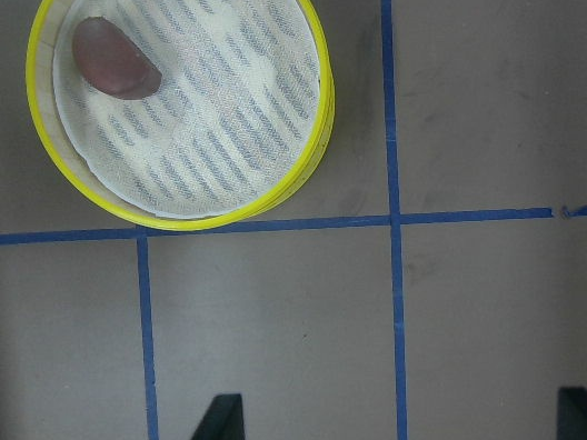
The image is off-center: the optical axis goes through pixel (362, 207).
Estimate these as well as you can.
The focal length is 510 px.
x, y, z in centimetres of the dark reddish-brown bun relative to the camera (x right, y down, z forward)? -17.5, -10.7, 36.3
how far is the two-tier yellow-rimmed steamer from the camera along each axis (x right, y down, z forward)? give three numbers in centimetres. -2.9, -8.6, 37.2
